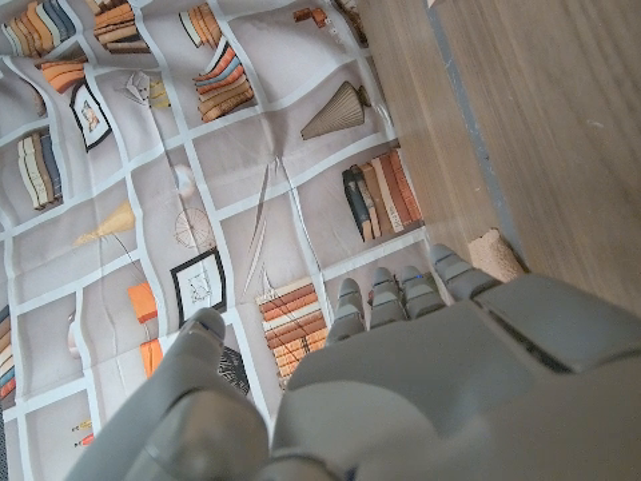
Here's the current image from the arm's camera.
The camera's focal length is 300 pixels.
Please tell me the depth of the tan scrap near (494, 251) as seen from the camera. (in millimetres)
Roughly 237 mm
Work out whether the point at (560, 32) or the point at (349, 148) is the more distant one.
The point at (349, 148)
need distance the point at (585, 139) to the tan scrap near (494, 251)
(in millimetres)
Roughly 120 mm
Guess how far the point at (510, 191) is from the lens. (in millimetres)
Roughly 203 mm
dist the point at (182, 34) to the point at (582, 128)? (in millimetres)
Roughly 738 mm
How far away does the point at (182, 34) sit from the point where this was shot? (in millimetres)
Roughly 641 mm
